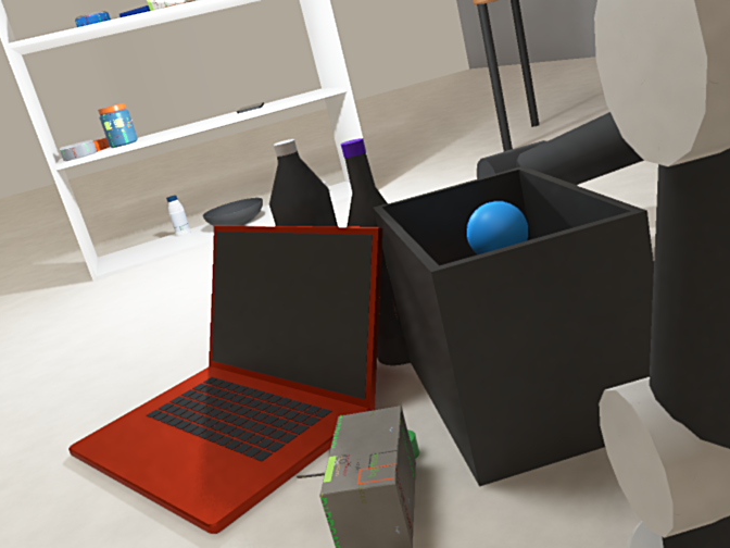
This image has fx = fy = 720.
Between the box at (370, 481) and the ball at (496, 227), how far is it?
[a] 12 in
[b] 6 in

[a]

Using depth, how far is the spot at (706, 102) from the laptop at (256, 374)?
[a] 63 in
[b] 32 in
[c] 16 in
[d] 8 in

[b]

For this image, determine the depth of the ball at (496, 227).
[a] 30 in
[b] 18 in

[a]

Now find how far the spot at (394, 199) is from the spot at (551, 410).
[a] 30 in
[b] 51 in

[b]

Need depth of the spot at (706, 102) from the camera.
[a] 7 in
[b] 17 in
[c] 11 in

[c]

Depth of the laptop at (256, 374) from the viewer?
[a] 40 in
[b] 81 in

[a]

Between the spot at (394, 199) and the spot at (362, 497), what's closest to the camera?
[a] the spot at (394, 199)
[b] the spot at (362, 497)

[b]

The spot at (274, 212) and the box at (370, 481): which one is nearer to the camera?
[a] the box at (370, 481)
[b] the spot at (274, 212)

[a]

